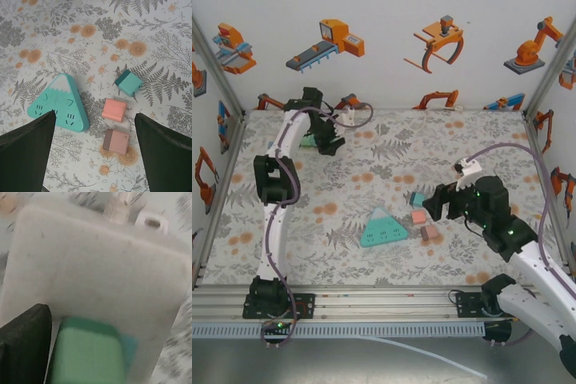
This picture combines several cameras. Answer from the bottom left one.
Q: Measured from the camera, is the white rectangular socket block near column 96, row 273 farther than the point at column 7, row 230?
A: No
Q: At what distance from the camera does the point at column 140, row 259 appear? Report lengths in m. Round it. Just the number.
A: 0.14
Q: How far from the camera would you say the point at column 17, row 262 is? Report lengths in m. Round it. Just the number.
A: 0.15
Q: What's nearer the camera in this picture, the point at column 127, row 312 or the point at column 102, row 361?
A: point at column 102, row 361
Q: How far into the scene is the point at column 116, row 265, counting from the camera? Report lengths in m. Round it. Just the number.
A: 0.14
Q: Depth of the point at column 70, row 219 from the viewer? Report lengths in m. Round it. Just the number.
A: 0.14
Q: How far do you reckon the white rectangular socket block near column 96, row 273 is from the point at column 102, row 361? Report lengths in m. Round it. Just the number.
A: 0.04
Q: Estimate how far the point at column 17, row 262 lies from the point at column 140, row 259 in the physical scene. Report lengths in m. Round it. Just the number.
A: 0.05
